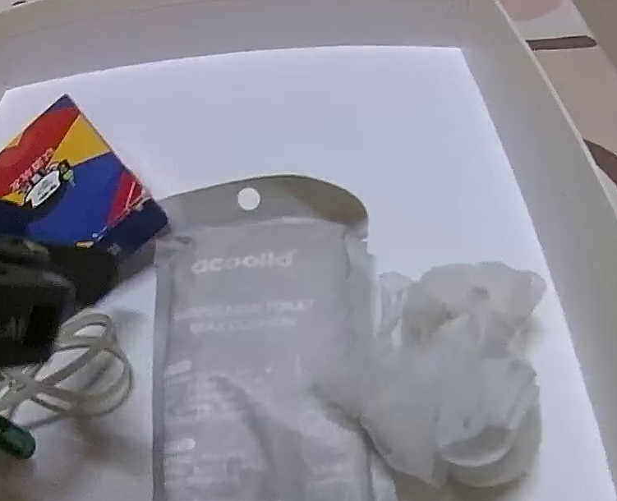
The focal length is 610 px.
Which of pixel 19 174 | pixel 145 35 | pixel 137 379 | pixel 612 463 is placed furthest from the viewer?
pixel 145 35

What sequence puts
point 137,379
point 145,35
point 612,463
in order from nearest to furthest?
point 612,463
point 137,379
point 145,35

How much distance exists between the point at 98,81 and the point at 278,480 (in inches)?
9.62

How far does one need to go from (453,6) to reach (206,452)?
26.0 centimetres

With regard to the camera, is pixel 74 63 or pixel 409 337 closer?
pixel 409 337

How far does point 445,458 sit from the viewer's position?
0.498 feet

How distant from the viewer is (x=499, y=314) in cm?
17.3

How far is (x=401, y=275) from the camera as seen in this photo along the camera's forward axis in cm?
21.6

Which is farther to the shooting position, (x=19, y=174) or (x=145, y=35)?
(x=145, y=35)

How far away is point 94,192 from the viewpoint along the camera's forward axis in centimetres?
21.3

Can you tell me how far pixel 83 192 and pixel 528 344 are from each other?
0.552 feet

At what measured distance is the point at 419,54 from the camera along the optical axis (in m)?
0.318

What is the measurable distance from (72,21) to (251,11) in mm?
96

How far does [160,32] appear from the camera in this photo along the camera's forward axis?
311mm

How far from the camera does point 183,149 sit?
0.885 feet

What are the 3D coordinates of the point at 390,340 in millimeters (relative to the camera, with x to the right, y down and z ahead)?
(25, 27, 181)

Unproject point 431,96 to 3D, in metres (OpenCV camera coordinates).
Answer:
(0.059, -0.078, 0.294)

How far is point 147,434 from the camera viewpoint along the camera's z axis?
0.599ft

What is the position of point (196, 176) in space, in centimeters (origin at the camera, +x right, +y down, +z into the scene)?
(-4.7, -3.2, 25.7)

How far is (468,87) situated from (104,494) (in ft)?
0.818

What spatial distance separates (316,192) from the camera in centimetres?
21.8

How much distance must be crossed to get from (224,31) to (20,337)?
24.0 cm

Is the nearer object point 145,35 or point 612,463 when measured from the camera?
point 612,463
